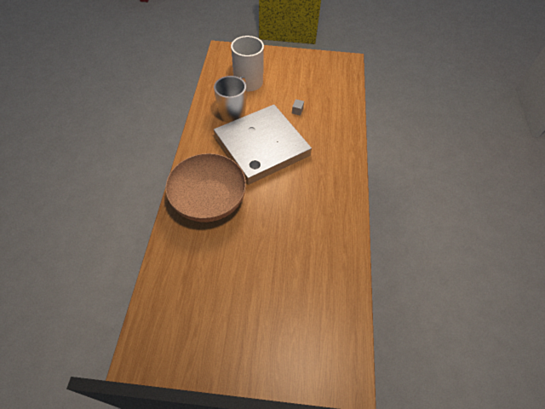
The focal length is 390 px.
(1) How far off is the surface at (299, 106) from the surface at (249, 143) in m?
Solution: 0.21 m
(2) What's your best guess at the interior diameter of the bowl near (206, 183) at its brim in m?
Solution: 0.20 m
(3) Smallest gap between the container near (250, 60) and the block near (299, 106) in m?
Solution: 0.14 m
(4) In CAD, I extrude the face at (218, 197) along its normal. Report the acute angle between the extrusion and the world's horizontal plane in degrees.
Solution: 90 deg
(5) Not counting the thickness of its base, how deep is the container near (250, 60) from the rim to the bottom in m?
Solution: 0.13 m
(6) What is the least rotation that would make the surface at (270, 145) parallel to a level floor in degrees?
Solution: 0 deg
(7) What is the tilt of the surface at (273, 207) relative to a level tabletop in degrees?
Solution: 0 deg
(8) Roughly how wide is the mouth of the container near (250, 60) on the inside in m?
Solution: 0.09 m
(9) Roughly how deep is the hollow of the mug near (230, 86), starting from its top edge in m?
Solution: 0.11 m
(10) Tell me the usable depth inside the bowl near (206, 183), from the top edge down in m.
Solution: 0.06 m
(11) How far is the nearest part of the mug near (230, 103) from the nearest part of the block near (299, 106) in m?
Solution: 0.14 m
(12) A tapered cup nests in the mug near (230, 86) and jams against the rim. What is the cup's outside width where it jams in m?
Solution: 0.08 m
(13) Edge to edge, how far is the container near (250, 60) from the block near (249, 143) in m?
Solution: 0.11 m
